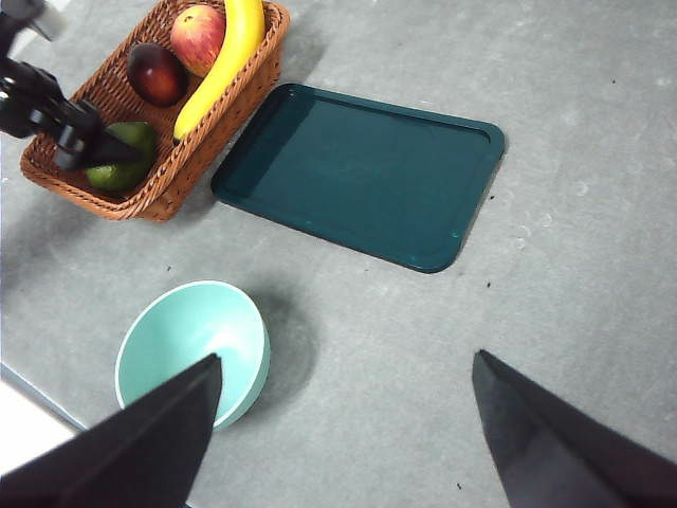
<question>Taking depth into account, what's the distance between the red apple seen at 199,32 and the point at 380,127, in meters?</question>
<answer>Approximately 0.224 meters.</answer>
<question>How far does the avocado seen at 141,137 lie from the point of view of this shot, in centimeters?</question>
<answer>It's 50.9 centimeters away.</answer>
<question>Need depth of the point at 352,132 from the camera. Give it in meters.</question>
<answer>The camera is 0.492 meters from the point at 352,132.</answer>
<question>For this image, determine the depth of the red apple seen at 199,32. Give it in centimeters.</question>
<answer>Its depth is about 51.6 centimeters.</answer>
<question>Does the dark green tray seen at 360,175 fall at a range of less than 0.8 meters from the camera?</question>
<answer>Yes.</answer>
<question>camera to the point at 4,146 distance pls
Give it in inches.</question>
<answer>Estimated at 24.6 inches.</answer>
